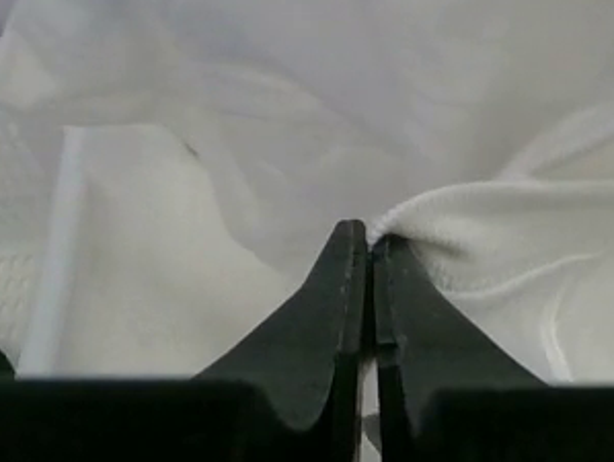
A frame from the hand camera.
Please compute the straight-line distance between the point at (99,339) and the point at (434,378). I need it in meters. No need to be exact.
approximately 0.43 m
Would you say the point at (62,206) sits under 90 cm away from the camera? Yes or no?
yes
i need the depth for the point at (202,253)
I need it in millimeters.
approximately 504 mm
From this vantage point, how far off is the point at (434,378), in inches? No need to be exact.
approximately 3 in
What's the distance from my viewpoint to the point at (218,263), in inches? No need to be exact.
approximately 20 in
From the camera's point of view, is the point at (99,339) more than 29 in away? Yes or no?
no
